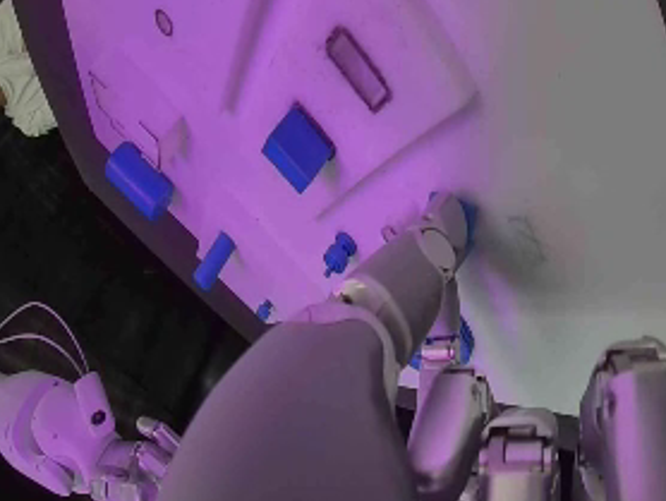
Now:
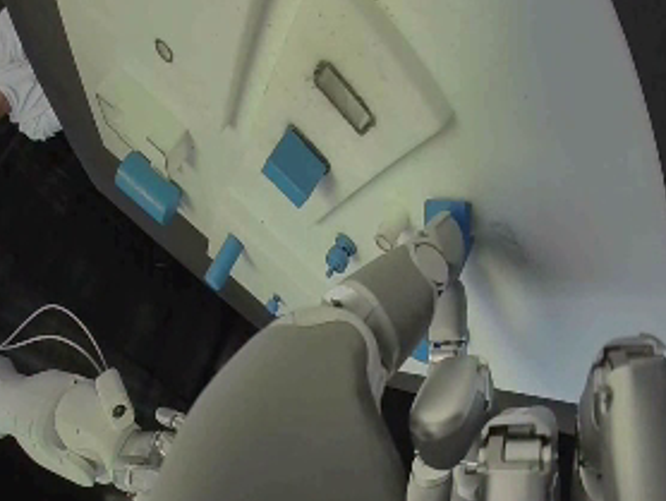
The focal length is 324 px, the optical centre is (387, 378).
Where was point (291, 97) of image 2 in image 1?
[298, 70]
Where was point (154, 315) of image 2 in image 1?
[140, 322]
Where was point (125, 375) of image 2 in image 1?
[107, 380]
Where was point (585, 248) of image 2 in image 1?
[607, 244]
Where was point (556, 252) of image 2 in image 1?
[576, 250]
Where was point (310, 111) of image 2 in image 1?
[318, 85]
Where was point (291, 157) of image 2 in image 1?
[294, 137]
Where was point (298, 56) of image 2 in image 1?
[310, 23]
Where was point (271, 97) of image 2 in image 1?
[277, 70]
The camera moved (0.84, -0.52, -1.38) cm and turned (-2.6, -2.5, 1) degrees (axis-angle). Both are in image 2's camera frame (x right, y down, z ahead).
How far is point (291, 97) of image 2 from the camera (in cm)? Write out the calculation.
In image 1: (298, 70)
Lens distortion: too large to triangulate
Depth ≈ 10.9 cm
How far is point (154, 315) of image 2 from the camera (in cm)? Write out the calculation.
In image 1: (140, 322)
Lens distortion: too large to triangulate
Depth ≈ 107.2 cm
